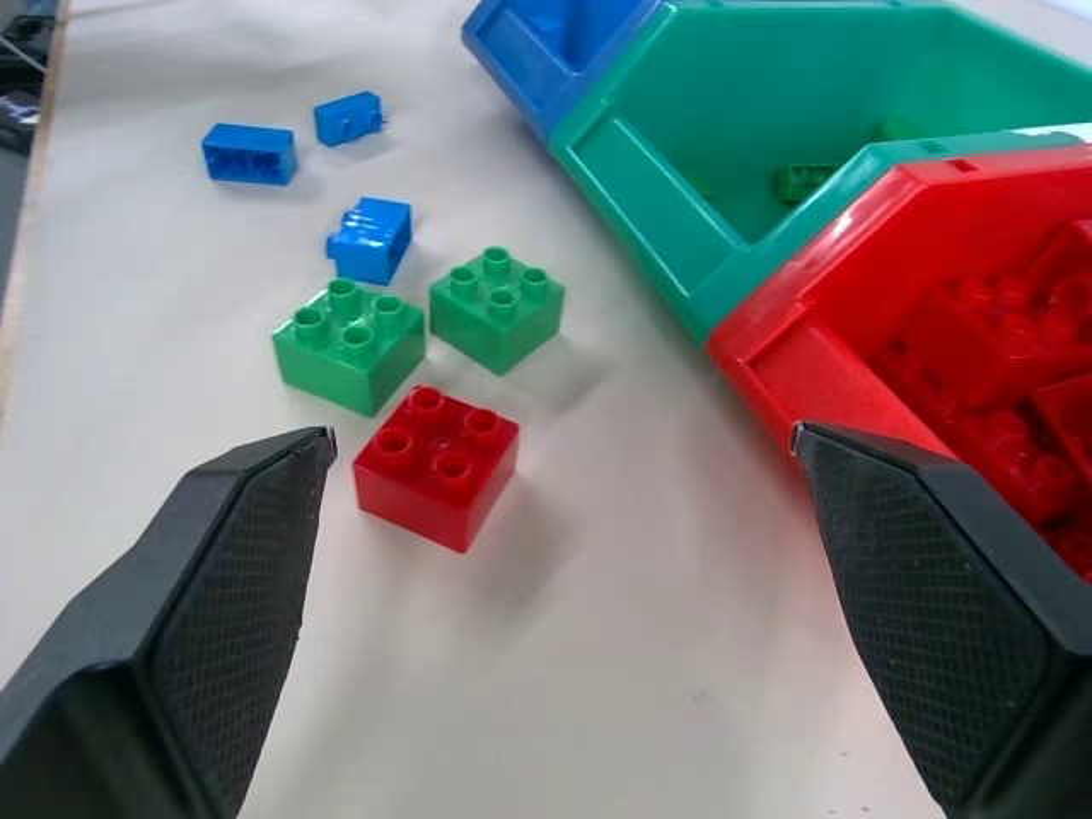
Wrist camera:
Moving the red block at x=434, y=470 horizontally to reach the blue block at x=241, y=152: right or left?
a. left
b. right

a.

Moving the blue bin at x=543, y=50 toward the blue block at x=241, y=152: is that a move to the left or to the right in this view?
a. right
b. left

b.

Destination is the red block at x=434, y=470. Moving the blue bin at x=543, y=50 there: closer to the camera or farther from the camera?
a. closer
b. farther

a.

